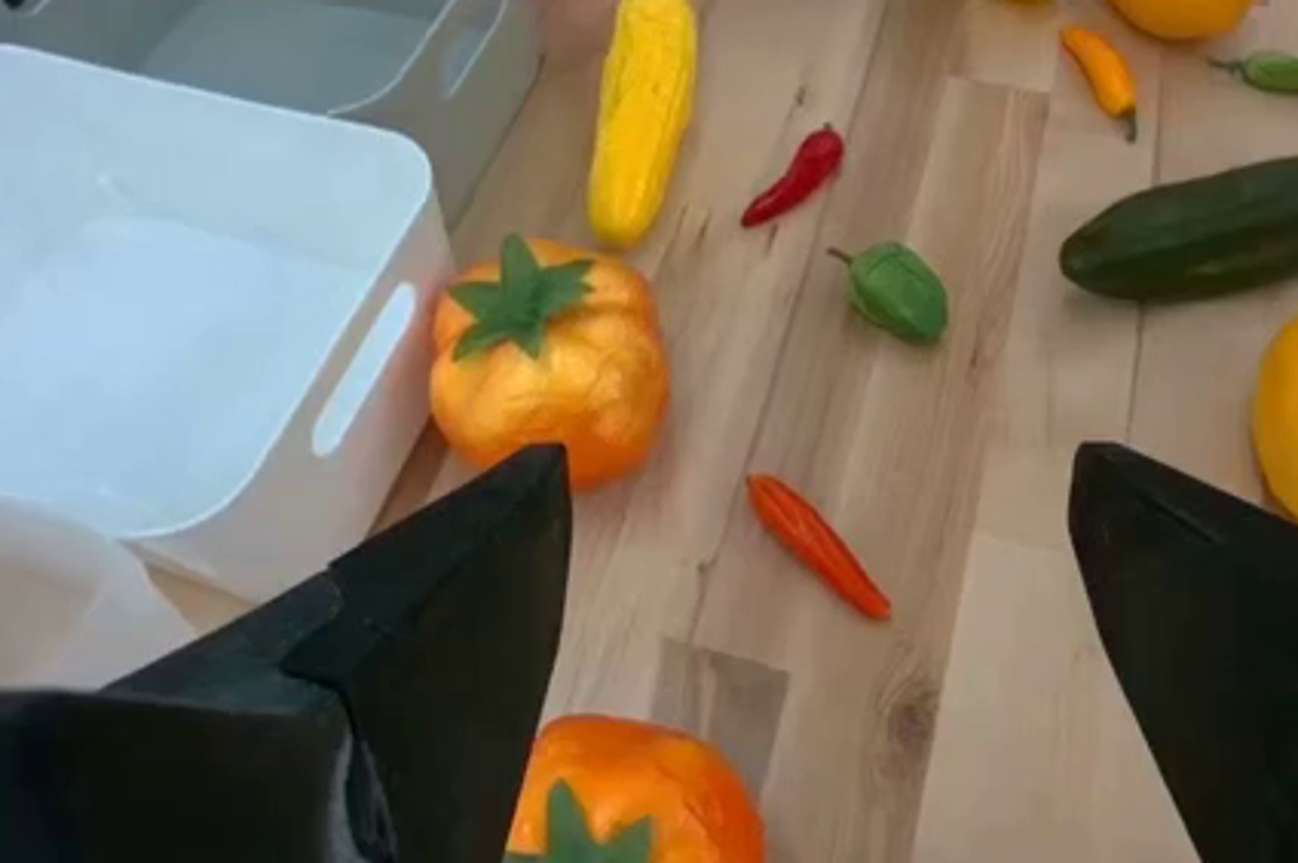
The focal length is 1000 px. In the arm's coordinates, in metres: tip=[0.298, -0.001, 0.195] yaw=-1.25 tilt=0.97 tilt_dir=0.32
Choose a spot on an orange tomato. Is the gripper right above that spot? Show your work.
Orange tomato: at (641, 772)
Going straight down, the gripper lands at: (774, 819)
Gap right in the image ≈ -0.032 m
Gap up in the image ≈ 0.000 m
Image right, in the arm's axes = (cos(yaw), sin(yaw)) = (cos(-1.25), sin(-1.25)) = (0.315, -0.949)
Image up, in the arm's axes = (-sin(yaw), cos(yaw)) = (0.949, 0.315)
Move = gap right × image right + gap up × image up = -0.032 × (0.315, -0.949) + 0.000 × (0.949, 0.315) = (-0.010, 0.030) m
New position = tip + move = (0.298, -0.001) + (-0.010, 0.030) = (0.288, 0.029) m
Length of the move = √((-0.010)² + 0.030²) = 0.032 m
Lined up (within 0.02 m)? 0.032 ≥ 0.02, so no
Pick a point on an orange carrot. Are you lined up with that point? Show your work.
Orange carrot: at (797, 524)
Going straight down, the gripper lands at: (774, 819)
Gap right in the image ≈ 0.009 m
Gap up in the image ≈ 0.081 m
Image right, in the arm's axes = (cos(yaw), sin(yaw)) = (cos(-1.25), sin(-1.25)) = (0.315, -0.949)
Image up, in the arm's axes = (-sin(yaw), cos(yaw)) = (0.949, 0.315)
Move = gap right × image right + gap up × image up = 0.009 × (0.315, -0.949) + 0.081 × (0.949, 0.315) = (0.080, 0.017) m
New position = tip + move = (0.298, -0.001) + (0.080, 0.017) = (0.378, 0.016) m
Length of the move = √(0.080² + 0.017²) = 0.082 m
Lined up (within 0.02 m)? 0.082 ≥ 0.02, so no
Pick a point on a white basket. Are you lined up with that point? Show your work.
White basket: at (117, 344)
Going straight down, the gripper lands at: (774, 819)
Gap right in the image ≈ -0.238 m
Gap up in the image ≈ 0.159 m
Image right, in the arm's axes = (cos(yaw), sin(yaw)) = (cos(-1.25), sin(-1.25)) = (0.315, -0.949)
Image up, in the arm's axes = (-sin(yaw), cos(yaw)) = (0.949, 0.315)
Move = gap right × image right + gap up × image up = -0.238 × (0.315, -0.949) + 0.159 × (0.949, 0.315) = (0.076, 0.276) m
New position = tip + move = (0.298, -0.001) + (0.076, 0.276) = (0.374, 0.275) m
Length of the move = √(0.076² + 0.276²) = 0.286 m
Lined up (within 0.02 m)? 0.286 ≥ 0.02, so no
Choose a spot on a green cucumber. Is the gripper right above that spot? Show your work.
Green cucumber: at (1204, 237)
Going straight down, the gripper lands at: (774, 819)
Gap right in the image ≈ 0.154 m
Gap up in the image ≈ 0.175 m
Image right, in the arm's axes = (cos(yaw), sin(yaw)) = (cos(-1.25), sin(-1.25)) = (0.315, -0.949)
Image up, in the arm's axes = (-sin(yaw), cos(yaw)) = (0.949, 0.315)
Move = gap right × image right + gap up × image up = 0.154 × (0.315, -0.949) + 0.175 × (0.949, 0.315) = (0.215, -0.091) m
New position = tip + move = (0.298, -0.001) + (0.215, -0.091) = (0.513, -0.092) m
Length of the move = √(0.215² + (-0.091)²) = 0.233 m
Lined up (within 0.02 m)? 0.233 ≥ 0.02, so no
